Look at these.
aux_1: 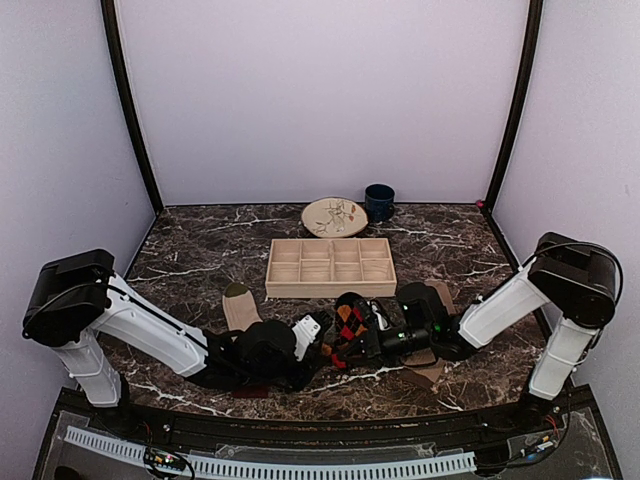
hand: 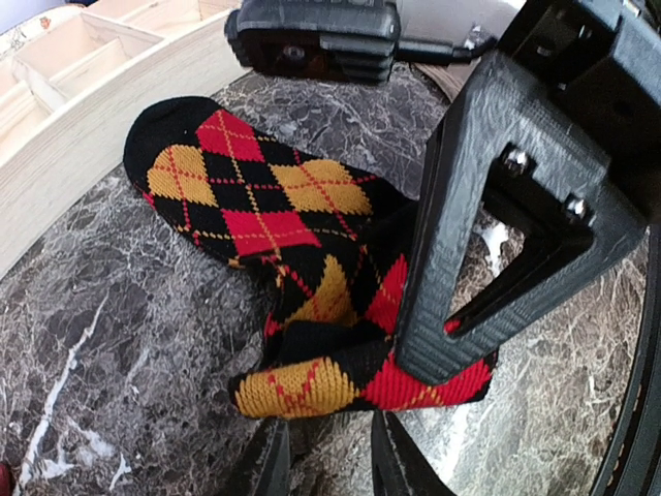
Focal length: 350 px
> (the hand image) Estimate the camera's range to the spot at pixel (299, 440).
122 mm.
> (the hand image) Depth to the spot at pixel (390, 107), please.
219 mm.
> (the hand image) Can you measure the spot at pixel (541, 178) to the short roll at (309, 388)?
80 mm.
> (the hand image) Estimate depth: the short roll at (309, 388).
87 mm.
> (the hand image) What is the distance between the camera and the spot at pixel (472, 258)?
165 mm.
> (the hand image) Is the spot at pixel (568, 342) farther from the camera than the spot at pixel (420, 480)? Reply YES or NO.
YES.
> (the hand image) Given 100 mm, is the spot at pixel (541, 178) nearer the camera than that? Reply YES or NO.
YES.
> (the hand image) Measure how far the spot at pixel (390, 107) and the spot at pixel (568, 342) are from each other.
179 mm.
